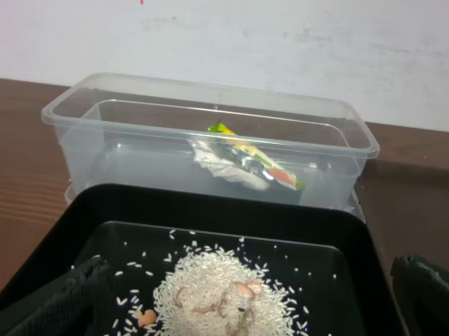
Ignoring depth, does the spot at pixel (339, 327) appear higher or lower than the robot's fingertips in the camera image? In the camera image, the spot at pixel (339, 327) appears lower than the robot's fingertips.
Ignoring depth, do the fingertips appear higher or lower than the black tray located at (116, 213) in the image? In the image, the fingertips appear lower than the black tray located at (116, 213).
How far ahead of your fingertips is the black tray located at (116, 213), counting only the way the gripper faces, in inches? Approx. 7.6 in.
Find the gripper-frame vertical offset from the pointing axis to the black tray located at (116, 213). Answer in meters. The gripper should go 0.119 m down.
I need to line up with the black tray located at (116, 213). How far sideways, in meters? About 0.134 m to the left.
